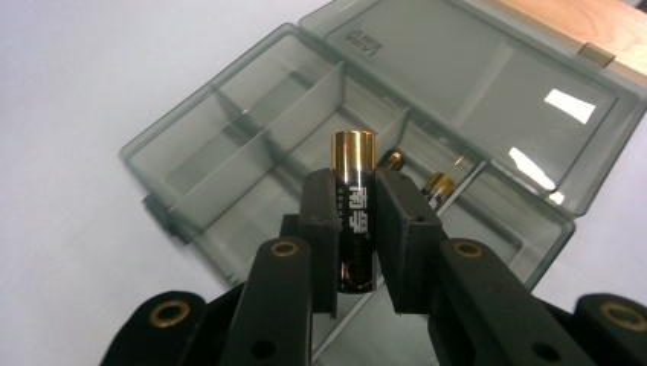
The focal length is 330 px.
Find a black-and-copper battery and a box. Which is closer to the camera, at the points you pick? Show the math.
Black-and-copper battery: pixel (353, 142), depth: about 9.1 cm
Box: pixel (502, 113), depth: about 21.7 cm
Compare the depths: 9.1 < 21.7
Closer: black-and-copper battery
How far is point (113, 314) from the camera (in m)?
0.186
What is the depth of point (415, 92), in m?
0.226
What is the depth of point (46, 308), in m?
0.190
